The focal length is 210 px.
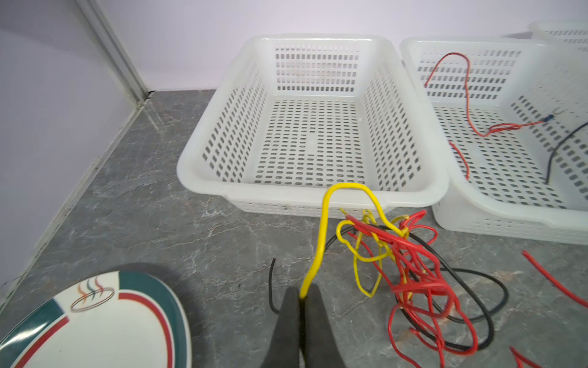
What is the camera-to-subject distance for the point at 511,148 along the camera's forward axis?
34.7 centimetres

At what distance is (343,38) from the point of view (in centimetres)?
38.5

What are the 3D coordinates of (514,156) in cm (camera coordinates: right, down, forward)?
(35.2, -3.7, 33.5)

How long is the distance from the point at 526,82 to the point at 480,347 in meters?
0.43

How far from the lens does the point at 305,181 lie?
0.32 meters

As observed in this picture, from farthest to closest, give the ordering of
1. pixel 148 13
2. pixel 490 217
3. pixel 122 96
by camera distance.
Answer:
pixel 122 96, pixel 148 13, pixel 490 217

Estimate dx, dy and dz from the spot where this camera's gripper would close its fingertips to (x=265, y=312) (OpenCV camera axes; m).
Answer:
(-0.035, 0.082, 0.130)

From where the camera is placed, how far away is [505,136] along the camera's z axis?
0.36 m

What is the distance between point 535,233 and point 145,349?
431 mm

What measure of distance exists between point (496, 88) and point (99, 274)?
69.7cm

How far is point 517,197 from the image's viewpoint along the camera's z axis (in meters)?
0.29

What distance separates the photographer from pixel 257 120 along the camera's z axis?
1.243 feet

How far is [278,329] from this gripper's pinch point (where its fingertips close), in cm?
2.6

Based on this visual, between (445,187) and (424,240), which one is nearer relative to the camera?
(445,187)

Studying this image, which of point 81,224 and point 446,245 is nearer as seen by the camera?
point 446,245

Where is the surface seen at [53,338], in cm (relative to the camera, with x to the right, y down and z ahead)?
(-24.6, 14.7, 20.7)

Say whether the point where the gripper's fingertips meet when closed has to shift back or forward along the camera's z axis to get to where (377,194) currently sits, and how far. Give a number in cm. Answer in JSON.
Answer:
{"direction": "forward", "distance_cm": 8.7}

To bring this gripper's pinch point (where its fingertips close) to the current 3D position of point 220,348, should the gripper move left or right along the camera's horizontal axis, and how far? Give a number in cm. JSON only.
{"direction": "left", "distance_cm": 7.7}

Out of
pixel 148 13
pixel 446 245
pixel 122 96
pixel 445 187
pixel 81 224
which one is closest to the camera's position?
pixel 445 187

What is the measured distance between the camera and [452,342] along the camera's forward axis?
0.672 ft

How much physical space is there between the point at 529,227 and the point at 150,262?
0.43 metres

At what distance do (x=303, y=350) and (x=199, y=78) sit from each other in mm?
574

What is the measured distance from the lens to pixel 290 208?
0.25 meters

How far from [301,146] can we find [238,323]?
253 mm

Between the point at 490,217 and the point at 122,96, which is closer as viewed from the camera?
the point at 490,217

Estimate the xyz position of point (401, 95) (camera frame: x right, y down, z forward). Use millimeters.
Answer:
(139, -107, 278)

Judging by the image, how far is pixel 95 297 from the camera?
22.4 centimetres
